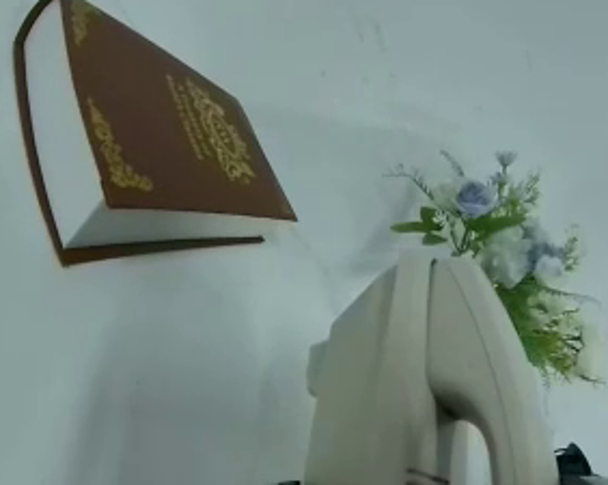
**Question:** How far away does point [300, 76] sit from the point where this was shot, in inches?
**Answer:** Approximately 14.3 inches.

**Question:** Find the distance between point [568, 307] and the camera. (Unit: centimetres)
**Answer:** That's 29.6 centimetres.

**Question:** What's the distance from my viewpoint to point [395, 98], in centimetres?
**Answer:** That's 36.9 centimetres.

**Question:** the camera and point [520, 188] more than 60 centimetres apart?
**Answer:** no

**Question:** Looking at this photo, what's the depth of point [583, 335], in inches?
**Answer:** Roughly 10.3 inches from the viewpoint.

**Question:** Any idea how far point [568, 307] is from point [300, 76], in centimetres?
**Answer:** I'd say 40.8 centimetres.

